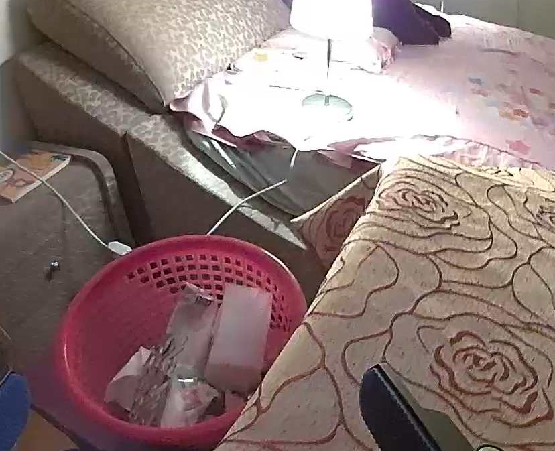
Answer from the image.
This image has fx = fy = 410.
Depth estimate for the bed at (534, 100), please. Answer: 929mm
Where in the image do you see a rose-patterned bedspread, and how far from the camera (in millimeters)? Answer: (501, 355), 208mm
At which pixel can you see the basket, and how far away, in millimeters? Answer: (179, 348), 325mm
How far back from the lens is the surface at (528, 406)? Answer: 181mm
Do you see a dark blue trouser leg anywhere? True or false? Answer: false
